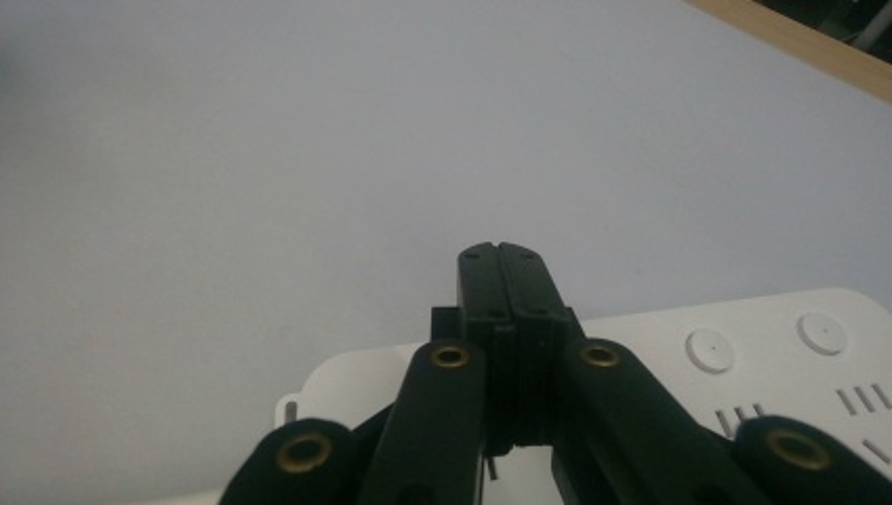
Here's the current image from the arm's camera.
Q1. Does the button at [710, 352] fit in 0.03 metres of space side to side?
A1. yes

Q2. Work out how far the button at [710, 352] is from the camera's viewpoint. No need to be exact.
A2. 0.15 metres

